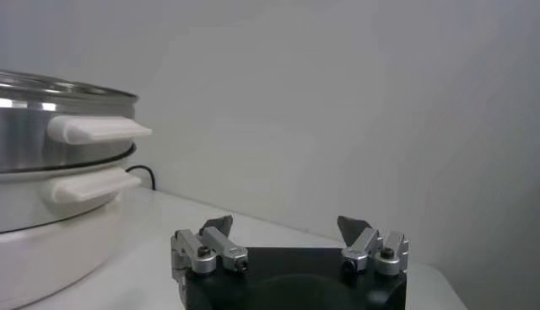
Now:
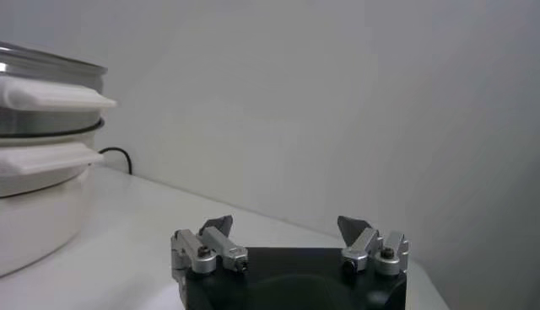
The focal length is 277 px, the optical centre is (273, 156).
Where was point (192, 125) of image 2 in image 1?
[212, 141]
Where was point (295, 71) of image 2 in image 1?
[309, 87]
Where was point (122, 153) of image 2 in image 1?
[146, 170]
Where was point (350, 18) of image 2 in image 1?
[360, 35]
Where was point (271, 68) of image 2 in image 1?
[285, 85]
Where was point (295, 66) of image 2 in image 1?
[309, 82]
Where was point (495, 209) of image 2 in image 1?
[513, 214]
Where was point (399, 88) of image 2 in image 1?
[411, 99]
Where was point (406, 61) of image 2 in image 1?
[416, 73]
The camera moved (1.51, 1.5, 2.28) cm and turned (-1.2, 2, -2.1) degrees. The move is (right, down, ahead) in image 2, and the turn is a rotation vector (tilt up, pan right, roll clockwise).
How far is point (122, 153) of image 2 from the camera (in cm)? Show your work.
Match in image 1: (146, 170)
Lens distortion: small
Corrected for the turn = (146, 170) rotated by (1.2, -2, 2.1) degrees = (134, 159)
Parallax in x = 134 − 122 = 12 px
Pixels from centre = 134 − 273 = -139 px
Depth = (focal length × move right − pixels from centre × move ahead) / parallax = (277 × 1.51 − (-139) × 2.28) / 12 = (418.27 − (-316.92)) / 12 = 735.19 / 12 = 61.3 cm
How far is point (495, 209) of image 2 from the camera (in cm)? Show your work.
Match in image 1: (513, 214)
Lens distortion: small
Corrected for the turn = (513, 214) rotated by (1.2, -2, 2.1) degrees = (493, 215)
Parallax in y = 215 − 209 = 6 px, too small to triangulate
Depth ≈ 47.5 cm
